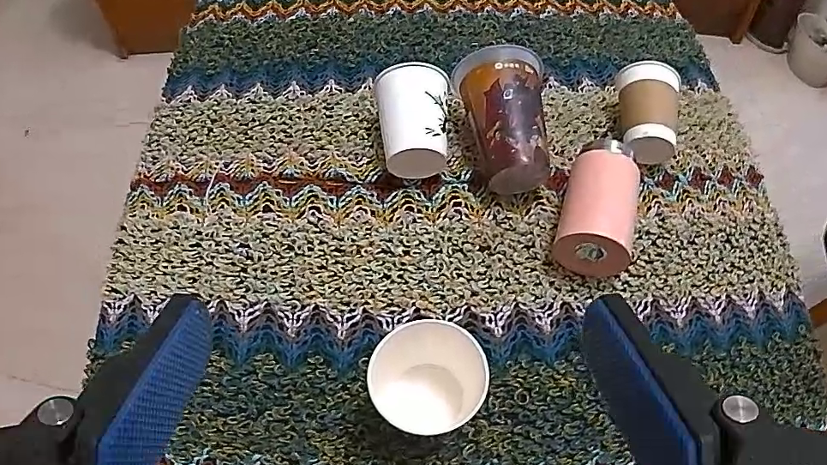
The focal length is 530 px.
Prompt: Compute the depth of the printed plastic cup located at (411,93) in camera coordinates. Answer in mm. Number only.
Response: 454

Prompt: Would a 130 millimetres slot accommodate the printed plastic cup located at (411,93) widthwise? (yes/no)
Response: yes

